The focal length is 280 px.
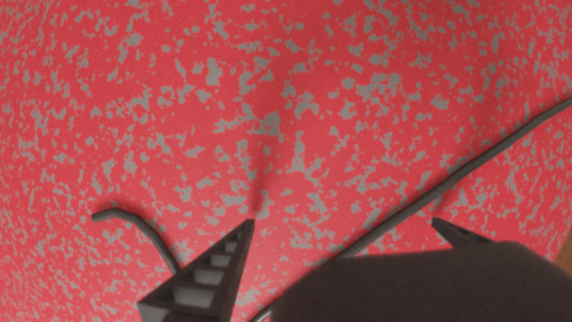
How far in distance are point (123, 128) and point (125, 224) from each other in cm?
5.2

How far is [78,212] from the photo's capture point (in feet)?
0.43

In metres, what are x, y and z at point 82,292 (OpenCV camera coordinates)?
(-0.142, 0.092, 0.140)

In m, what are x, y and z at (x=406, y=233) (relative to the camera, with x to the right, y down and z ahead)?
(0.061, 0.036, 0.127)

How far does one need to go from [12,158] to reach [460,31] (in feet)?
0.96

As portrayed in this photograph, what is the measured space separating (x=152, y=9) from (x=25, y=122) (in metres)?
0.12

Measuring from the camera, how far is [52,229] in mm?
133

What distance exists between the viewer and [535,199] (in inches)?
4.83

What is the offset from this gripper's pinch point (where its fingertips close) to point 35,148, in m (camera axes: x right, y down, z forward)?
(-0.190, -0.038, 0.002)

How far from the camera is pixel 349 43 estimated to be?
11.4cm

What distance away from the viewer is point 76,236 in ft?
0.44

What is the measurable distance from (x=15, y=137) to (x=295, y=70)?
19.2 cm

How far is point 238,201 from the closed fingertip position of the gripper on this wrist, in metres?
0.05

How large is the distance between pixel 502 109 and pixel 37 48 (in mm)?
280

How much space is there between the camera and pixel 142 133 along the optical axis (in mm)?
122

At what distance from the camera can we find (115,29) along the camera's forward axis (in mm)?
114

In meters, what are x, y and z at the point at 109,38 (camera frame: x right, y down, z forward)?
(-0.093, -0.064, 0.114)

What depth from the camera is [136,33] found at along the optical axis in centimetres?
11.4

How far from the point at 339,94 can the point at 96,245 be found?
0.16m

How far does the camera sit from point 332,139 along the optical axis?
12.0 centimetres
